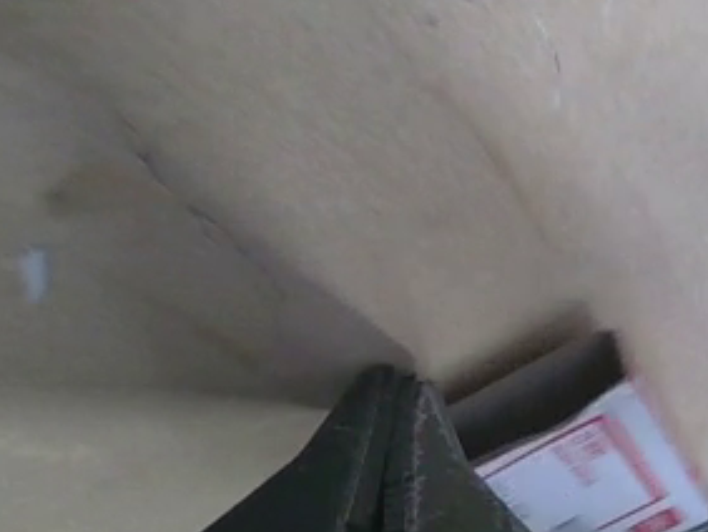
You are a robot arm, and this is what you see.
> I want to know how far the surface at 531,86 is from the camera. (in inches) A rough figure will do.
5 in.
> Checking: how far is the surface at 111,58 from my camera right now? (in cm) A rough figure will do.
10 cm.
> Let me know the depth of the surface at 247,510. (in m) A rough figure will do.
0.09 m.
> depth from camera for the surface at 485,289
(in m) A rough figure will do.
0.14 m.
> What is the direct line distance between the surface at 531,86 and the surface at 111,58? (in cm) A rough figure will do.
5 cm.
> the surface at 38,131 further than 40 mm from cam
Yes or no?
Yes.
